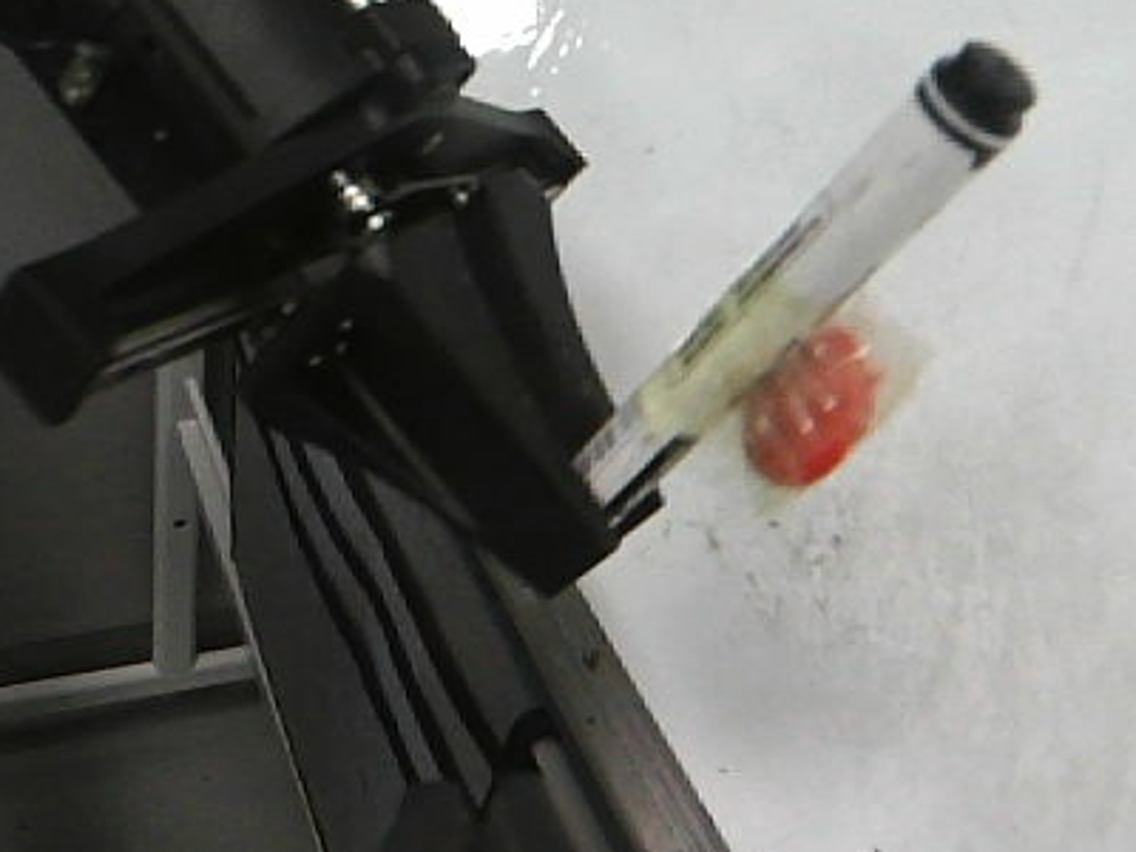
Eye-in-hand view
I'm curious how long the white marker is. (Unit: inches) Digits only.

3.9

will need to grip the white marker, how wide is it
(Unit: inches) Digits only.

0.6

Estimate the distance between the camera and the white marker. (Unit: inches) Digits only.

8.3

